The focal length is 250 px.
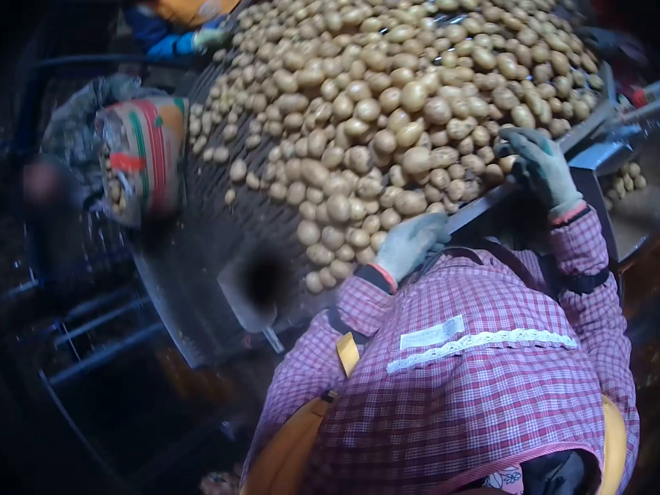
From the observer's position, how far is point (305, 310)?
69.5 cm

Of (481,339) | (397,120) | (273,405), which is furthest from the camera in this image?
(397,120)

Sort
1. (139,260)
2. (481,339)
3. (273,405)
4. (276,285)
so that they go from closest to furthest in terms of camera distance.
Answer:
(481,339), (273,405), (276,285), (139,260)

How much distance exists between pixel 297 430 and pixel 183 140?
880 millimetres

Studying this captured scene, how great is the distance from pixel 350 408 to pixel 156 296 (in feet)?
4.53

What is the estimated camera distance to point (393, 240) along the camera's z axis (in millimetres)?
382

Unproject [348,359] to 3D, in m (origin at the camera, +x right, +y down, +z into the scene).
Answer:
(0.024, 0.142, 0.301)

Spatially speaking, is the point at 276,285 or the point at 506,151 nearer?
the point at 506,151

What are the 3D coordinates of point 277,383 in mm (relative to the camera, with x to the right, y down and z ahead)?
(-73, 191, 313)

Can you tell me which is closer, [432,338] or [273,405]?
[432,338]

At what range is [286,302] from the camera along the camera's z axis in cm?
70.7

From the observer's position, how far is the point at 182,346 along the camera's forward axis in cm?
111.9

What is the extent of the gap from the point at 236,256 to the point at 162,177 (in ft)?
1.18

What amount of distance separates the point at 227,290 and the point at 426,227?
678 mm

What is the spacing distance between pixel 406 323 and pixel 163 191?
78.9 centimetres

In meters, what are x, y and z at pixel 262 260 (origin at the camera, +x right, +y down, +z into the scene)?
(-0.201, 0.039, 0.732)

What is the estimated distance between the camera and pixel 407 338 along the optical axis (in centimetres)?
23.4

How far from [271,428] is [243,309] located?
0.62m

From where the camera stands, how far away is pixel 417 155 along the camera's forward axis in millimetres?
433

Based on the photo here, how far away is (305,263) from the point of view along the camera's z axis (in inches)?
26.74

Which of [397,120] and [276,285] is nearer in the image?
[397,120]

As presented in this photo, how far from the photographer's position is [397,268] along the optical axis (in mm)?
370

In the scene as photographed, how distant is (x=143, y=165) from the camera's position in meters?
0.55
